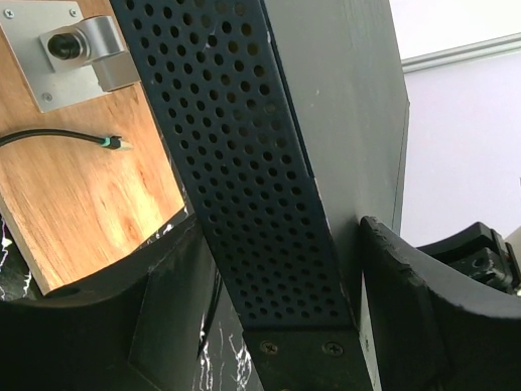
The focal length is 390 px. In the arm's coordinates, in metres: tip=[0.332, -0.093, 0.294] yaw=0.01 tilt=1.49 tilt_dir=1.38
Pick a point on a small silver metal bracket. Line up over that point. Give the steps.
Small silver metal bracket: pixel (63, 80)
Spot straight below the gripper: (287, 224)
Gap right in the image ~ 0.061 m (as if seen from straight overhead; perspective puts the point's pixel left of the landing spot)
Gap up in the image ~ 0.208 m
Image right, in the arm's axes = (cos(yaw), sin(yaw)) = (cos(0.01), sin(0.01)) = (1.000, 0.010)
Image up, in the arm's axes = (-sin(yaw), cos(yaw)) = (-0.010, 1.000)
Move = gap right * image right + gap up * image up = 0.061 * (1.000, 0.010) + 0.208 * (-0.010, 1.000) = (0.059, 0.209) m
New position = tip + move = (0.332, -0.093) + (0.059, 0.209) = (0.391, 0.116) m
Length of the move = sqrt(0.059**2 + 0.209**2) = 0.217 m
Lined up to begin with (within 0.02 m)? 0.217 >= 0.02, so no
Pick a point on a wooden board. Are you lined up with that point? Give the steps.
Wooden board: pixel (80, 203)
Spot straight below the gripper: (287, 224)
Gap right in the image ~ 0.121 m (as if seen from straight overhead; perspective puts the point's pixel left of the landing spot)
Gap up in the image ~ 0.102 m
Image right, in the arm's axes = (cos(yaw), sin(yaw)) = (cos(0.01), sin(0.01)) = (1.000, 0.010)
Image up, in the arm's axes = (-sin(yaw), cos(yaw)) = (-0.010, 1.000)
Move = gap right * image right + gap up * image up = 0.121 * (1.000, 0.010) + 0.102 * (-0.010, 1.000) = (0.120, 0.103) m
New position = tip + move = (0.332, -0.093) + (0.120, 0.103) = (0.452, 0.010) m
Length of the move = sqrt(0.120**2 + 0.103**2) = 0.158 m
Lined up (within 0.02 m)? 0.158 >= 0.02, so no
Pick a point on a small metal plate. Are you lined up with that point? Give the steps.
Small metal plate: pixel (23, 19)
Spot straight below the gripper: (287, 224)
Gap right in the image ~ 0.007 m (as if seen from straight overhead; perspective puts the point's pixel left of the landing spot)
Gap up in the image ~ 0.237 m
Image right, in the arm's axes = (cos(yaw), sin(yaw)) = (cos(0.01), sin(0.01)) = (1.000, 0.010)
Image up, in the arm's axes = (-sin(yaw), cos(yaw)) = (-0.010, 1.000)
Move = gap right * image right + gap up * image up = 0.007 * (1.000, 0.010) + 0.237 * (-0.010, 1.000) = (0.005, 0.237) m
New position = tip + move = (0.332, -0.093) + (0.005, 0.237) = (0.337, 0.144) m
Length of the move = sqrt(0.005**2 + 0.237**2) = 0.237 m
Lined up (within 0.02 m)? 0.237 >= 0.02, so no
